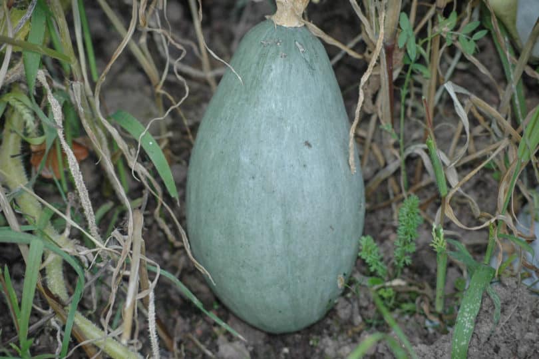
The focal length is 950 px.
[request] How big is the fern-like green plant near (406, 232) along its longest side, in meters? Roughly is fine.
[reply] 0.08 meters
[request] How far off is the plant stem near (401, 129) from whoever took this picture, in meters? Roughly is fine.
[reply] 0.95 meters
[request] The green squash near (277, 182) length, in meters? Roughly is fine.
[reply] 0.28 meters
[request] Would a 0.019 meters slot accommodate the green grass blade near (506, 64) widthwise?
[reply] Yes
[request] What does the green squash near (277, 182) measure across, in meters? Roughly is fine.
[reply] 0.16 meters
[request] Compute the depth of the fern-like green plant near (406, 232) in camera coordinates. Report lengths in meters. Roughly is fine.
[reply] 0.93 meters
